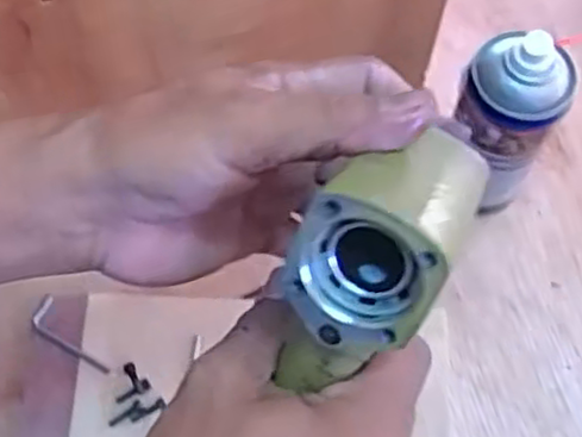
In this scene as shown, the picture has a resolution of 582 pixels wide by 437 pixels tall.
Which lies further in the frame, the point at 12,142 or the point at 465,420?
the point at 465,420

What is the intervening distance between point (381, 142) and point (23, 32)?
0.236m

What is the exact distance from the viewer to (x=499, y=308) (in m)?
0.580

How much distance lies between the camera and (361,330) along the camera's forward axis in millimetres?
250

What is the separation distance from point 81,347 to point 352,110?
0.360 meters

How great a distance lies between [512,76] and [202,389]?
297mm

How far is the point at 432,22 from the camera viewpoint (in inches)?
21.11

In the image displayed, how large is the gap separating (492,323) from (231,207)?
0.318 m

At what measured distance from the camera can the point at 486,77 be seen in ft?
1.613

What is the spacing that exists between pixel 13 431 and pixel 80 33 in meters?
0.278

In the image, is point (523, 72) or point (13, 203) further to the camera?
point (523, 72)

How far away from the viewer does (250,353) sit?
289 millimetres

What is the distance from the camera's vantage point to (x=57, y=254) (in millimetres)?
294

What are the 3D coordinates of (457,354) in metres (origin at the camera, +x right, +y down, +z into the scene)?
(0.115, 0.094, 0.568)

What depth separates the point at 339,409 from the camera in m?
0.265

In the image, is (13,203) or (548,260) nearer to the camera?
(13,203)

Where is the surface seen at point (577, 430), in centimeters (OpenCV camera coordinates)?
(19.1, 14.1, 55.1)

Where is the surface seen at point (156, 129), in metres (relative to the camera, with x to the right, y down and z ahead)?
(-0.045, -0.030, 0.269)

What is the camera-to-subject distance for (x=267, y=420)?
26.5 cm

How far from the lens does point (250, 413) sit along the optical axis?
267mm

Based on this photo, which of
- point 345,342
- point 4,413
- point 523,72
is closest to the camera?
point 345,342

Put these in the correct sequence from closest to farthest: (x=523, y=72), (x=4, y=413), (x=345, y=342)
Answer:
(x=345, y=342) < (x=523, y=72) < (x=4, y=413)

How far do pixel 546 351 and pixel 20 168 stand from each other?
16.39 inches
